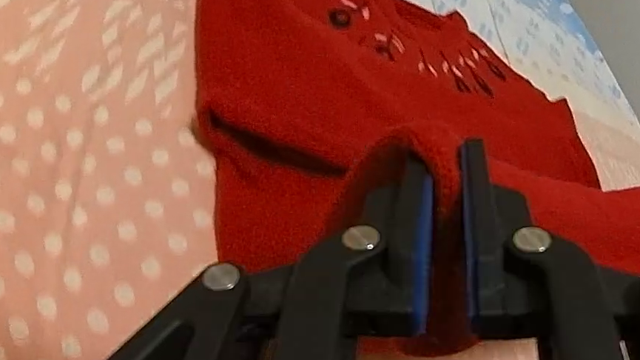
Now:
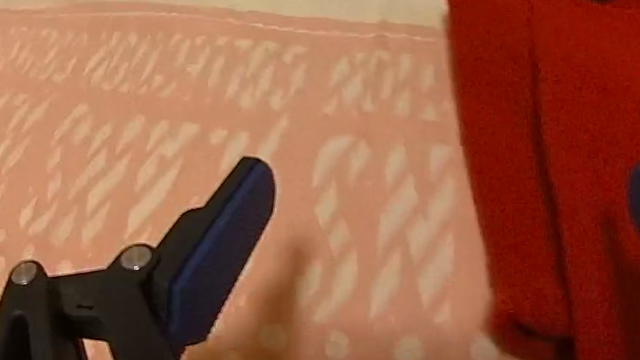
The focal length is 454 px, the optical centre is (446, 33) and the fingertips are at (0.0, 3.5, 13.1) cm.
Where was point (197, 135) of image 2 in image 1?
out of view
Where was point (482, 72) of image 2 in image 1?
out of view
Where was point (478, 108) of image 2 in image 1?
[210, 8]
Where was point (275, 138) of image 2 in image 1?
out of view
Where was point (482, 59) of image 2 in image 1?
out of view
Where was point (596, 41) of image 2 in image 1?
out of view
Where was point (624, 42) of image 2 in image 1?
[307, 8]
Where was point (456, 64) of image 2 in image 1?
out of view
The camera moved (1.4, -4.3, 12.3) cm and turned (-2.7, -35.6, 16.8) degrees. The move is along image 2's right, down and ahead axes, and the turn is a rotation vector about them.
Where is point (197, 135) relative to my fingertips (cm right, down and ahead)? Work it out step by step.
Same point in image 1: out of view, so can't triangulate
Estimated depth ≈ 17.8 cm
Right of the camera ≈ -11.2 cm
Down from the camera ≈ 4.6 cm
Offset = (right, down, depth) − fingertips = (-11.2, 4.6, 17.8) − (0.0, 3.5, 13.1) = (-11.2, 1.1, 4.7) cm
Between the fingers? no
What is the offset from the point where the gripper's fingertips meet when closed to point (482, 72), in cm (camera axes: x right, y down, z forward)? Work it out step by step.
Same point in image 1: out of view, so can't triangulate
Estimated depth ≈ 19.7 cm
Right of the camera = (x − centre x) × depth / focal length = (482 − 446) × 19.7 / 454 = 1.6 cm
Down from the camera = (y − centre y) × depth / focal length = (72 − 33) × 19.7 / 454 = 1.7 cm
Offset = (right, down, depth) − fingertips = (1.6, 1.7, 19.7) − (0.0, 3.5, 13.1) = (1.6, -1.8, 6.6) cm
Between the fingers? no
